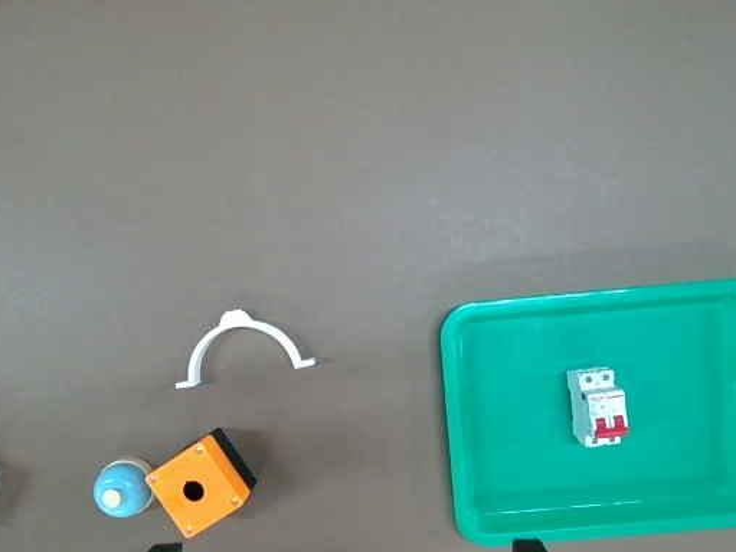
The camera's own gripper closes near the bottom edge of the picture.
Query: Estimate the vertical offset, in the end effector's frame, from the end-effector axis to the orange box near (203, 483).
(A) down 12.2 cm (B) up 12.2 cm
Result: A
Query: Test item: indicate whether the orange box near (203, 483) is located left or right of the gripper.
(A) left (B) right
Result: A
